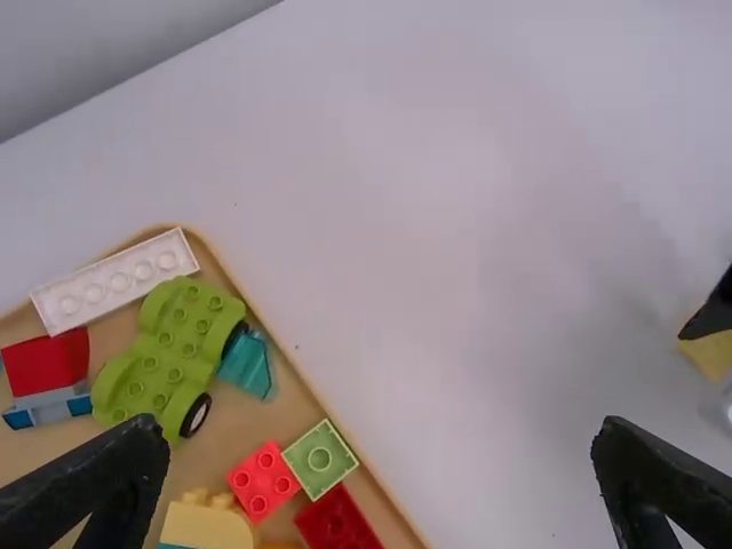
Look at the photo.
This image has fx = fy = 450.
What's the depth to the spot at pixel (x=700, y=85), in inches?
About 15.1 in from the camera.
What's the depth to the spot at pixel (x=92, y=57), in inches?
About 13.5 in from the camera.
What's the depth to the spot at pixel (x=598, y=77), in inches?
About 15.0 in from the camera.
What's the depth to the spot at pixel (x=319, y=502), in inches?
About 9.7 in from the camera.
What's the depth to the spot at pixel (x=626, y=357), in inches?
About 12.1 in from the camera.
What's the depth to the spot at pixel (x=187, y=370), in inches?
About 10.2 in from the camera.
